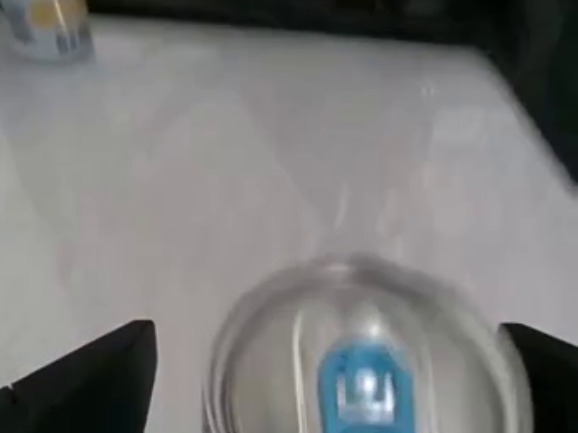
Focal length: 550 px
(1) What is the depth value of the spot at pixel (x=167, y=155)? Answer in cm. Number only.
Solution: 34.7
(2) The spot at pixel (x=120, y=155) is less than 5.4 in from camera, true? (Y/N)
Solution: N.
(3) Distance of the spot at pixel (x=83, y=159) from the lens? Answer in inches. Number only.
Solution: 13.3
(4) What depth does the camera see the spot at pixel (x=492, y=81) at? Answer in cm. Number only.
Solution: 44.7
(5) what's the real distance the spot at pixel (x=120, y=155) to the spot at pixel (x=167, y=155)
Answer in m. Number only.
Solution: 0.029
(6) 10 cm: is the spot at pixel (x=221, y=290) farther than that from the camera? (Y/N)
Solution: Y.
